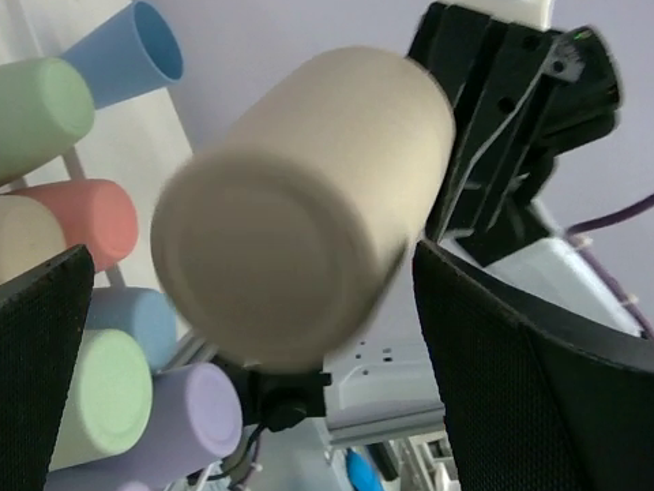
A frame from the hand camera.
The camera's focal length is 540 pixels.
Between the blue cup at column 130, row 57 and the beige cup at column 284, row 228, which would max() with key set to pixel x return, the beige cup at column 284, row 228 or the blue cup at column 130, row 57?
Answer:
the beige cup
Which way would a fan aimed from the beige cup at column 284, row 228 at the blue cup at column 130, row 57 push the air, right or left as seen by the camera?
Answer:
left
